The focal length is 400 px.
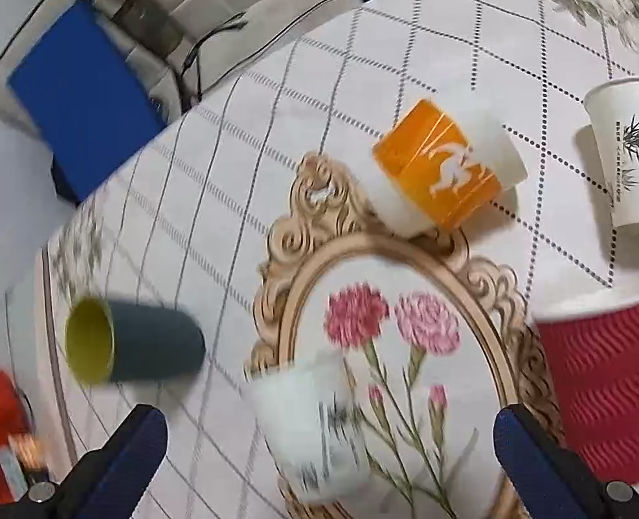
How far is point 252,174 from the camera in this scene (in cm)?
34.8

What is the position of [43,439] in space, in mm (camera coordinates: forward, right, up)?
(387, -365, -225)

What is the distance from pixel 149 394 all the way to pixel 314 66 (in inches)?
13.99

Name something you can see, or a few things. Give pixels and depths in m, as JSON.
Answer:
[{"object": "patterned table", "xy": [210, 213], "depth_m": 0.360}, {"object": "blue cushion", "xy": [81, 90], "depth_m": 0.749}, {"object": "small white cup", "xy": [311, 430], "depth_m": 0.221}, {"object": "red ribbed cup", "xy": [608, 375], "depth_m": 0.150}, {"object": "orange-and-white cup", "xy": [447, 165], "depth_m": 0.209}]

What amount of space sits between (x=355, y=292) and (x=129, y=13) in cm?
185.6

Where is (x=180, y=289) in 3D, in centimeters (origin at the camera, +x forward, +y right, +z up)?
(36.0, -13.2, -2.7)

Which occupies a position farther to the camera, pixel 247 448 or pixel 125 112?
pixel 125 112

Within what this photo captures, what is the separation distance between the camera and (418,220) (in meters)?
0.236

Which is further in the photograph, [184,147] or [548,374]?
[184,147]

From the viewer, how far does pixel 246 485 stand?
0.965ft

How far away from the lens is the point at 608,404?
150mm

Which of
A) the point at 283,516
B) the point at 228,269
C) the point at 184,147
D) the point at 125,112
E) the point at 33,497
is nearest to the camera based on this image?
the point at 33,497

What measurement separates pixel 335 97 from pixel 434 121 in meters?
0.145

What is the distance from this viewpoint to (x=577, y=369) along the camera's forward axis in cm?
16.2

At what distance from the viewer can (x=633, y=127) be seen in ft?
0.560

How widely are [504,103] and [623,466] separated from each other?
0.262 metres

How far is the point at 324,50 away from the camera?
1.132 ft

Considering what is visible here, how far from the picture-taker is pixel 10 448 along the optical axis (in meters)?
0.364
